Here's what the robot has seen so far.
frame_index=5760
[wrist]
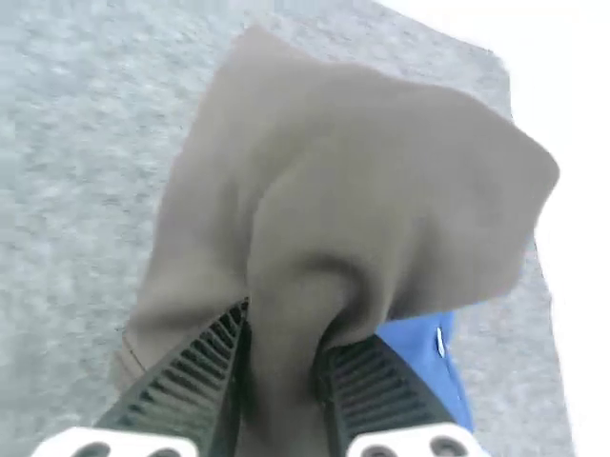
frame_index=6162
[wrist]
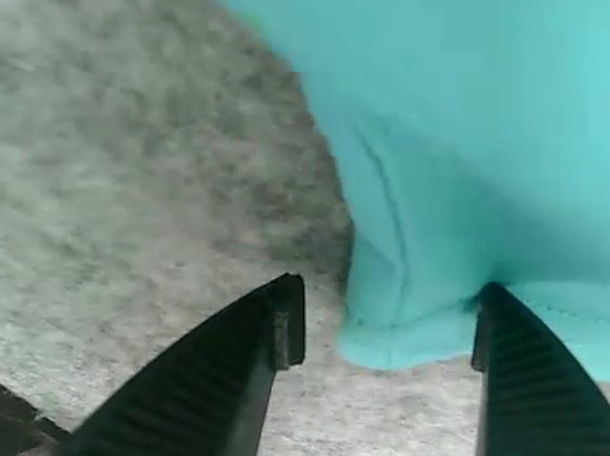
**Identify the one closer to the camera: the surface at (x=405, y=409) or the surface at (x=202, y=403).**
The surface at (x=202, y=403).

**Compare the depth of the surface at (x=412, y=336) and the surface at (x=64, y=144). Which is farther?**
The surface at (x=412, y=336).

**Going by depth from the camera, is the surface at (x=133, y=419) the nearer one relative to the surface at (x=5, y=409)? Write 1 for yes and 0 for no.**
1

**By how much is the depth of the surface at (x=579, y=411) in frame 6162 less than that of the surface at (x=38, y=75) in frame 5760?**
18.0 centimetres.

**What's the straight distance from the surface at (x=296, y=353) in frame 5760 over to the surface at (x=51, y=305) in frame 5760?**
19.3 centimetres.

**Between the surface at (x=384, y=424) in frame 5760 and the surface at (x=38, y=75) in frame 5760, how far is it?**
29.0 centimetres.

